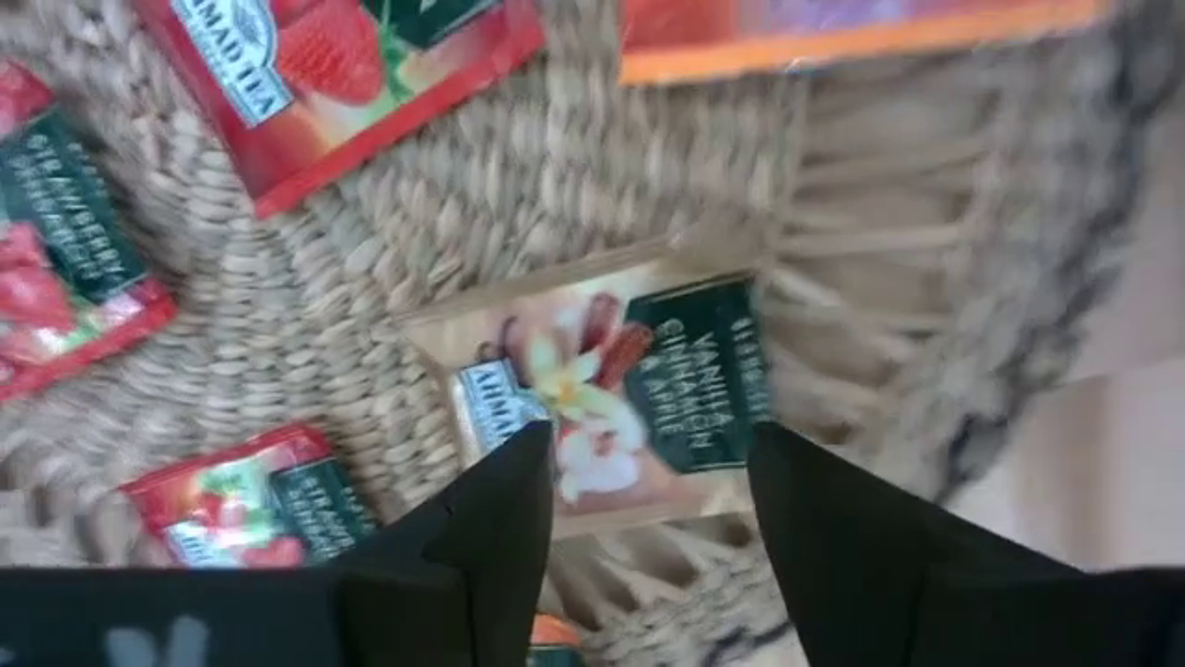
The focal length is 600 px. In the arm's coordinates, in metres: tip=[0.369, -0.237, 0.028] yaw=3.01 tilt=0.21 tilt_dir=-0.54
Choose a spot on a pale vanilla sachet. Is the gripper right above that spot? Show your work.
Pale vanilla sachet: pixel (611, 401)
Spot straight below the gripper: (663, 392)
Gap right in the picture ≈ -0.011 m
Gap up in the picture ≈ -0.002 m
Picture right, in the arm's axes = (cos(yaw), sin(yaw)) = (cos(3.01), sin(3.01)) = (-0.991, 0.131)
Picture up, in the arm's axes = (-sin(yaw), cos(yaw)) = (-0.131, -0.991)
Move = gap right × picture right + gap up × picture up = -0.011 × (-0.991, 0.131) + (-0.002) × (-0.131, -0.991) = (0.011, 0.001) m
Goal = tip + move = (0.369, -0.237) + (0.011, 0.001) = (0.380, -0.236) m
Length of the move = √(0.011² + 0.001²) = 0.011 m
Lined up (within 0.02 m)? 0.011 < 0.02, so yes
